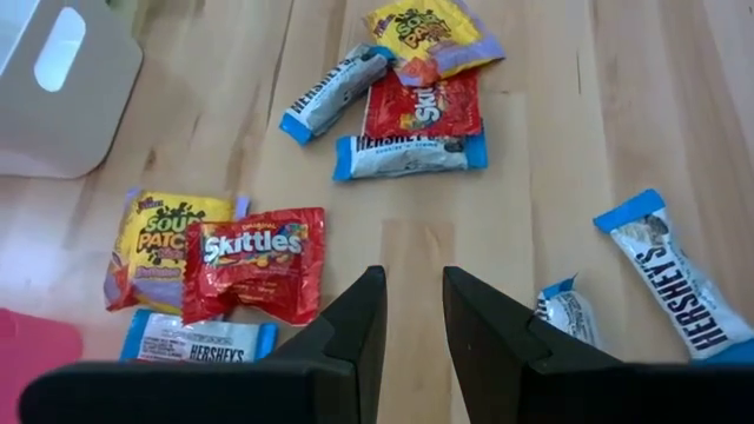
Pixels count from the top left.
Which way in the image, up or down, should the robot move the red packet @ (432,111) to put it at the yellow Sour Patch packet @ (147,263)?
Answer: down
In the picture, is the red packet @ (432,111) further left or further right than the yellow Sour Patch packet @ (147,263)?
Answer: right
